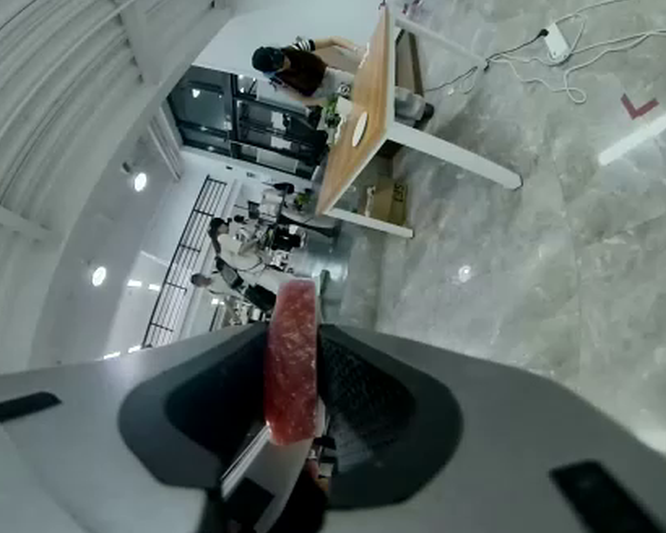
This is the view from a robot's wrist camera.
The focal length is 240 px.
<question>Tell me how far into the scene the spot at (x=343, y=4) sits, measured from the camera.</question>
<answer>approximately 228 cm</answer>
<question>Tell me how far into the scene the spot at (x=413, y=332) sits, measured from the camera.</question>
<answer>approximately 166 cm</answer>
<question>Tell me how far into the scene the spot at (x=364, y=202) sits, measured from the camera.</question>
<answer>approximately 237 cm</answer>
<question>Tell me how far into the scene the spot at (x=160, y=277) sits, measured from the camera.</question>
<answer>approximately 626 cm</answer>
<question>Tell me how far into the scene the spot at (x=400, y=21) sits, measured from the camera.</question>
<answer>approximately 101 cm</answer>
